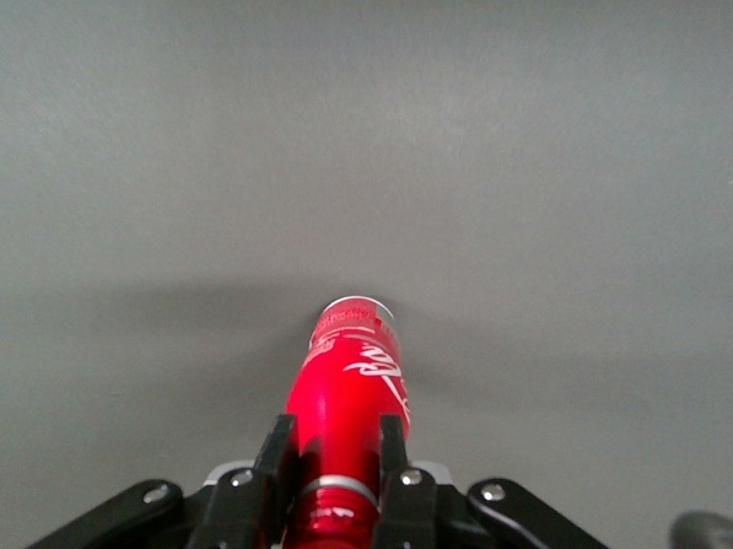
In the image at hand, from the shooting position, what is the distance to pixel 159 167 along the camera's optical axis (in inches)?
10.62

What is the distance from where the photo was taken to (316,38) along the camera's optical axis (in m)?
0.260

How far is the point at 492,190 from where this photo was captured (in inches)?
11.00

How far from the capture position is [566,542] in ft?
0.278

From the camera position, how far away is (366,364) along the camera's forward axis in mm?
180

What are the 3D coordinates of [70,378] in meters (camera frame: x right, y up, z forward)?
(-0.186, -0.066, 0.292)

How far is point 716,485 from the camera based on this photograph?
1.052ft

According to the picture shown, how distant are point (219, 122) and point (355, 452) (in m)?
0.205

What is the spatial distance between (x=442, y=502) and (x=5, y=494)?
337 millimetres

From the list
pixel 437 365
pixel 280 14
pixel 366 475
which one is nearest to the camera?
pixel 366 475

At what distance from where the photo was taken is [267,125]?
26.8 centimetres

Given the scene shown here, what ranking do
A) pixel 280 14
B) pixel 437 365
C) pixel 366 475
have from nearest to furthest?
pixel 366 475 → pixel 280 14 → pixel 437 365

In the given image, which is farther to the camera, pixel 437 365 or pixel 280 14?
pixel 437 365

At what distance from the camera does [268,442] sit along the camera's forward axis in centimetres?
13.1

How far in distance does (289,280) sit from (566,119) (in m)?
0.187

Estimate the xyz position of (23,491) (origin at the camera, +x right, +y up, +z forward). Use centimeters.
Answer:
(-22.6, -14.3, 30.5)

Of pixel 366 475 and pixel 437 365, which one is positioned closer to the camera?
pixel 366 475

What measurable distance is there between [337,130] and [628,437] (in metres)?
0.272

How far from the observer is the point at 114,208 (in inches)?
10.75

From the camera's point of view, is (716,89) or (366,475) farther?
(716,89)

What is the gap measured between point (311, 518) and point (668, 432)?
11.48 inches

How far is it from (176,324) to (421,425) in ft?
0.548

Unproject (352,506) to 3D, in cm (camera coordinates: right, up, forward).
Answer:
(-0.4, -6.1, 12.2)
